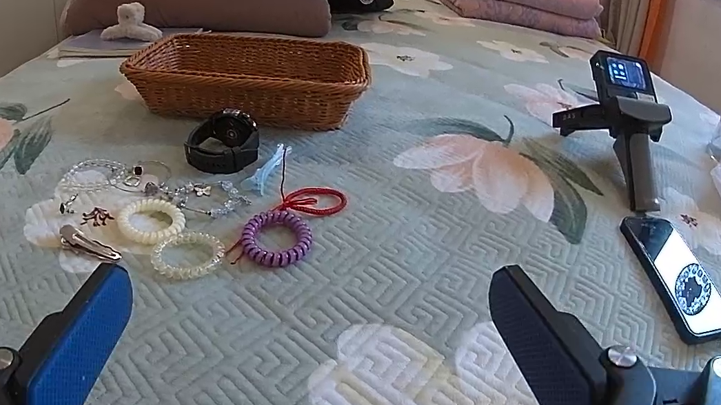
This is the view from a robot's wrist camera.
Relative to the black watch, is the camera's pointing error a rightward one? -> Yes
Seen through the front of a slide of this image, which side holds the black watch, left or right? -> Left
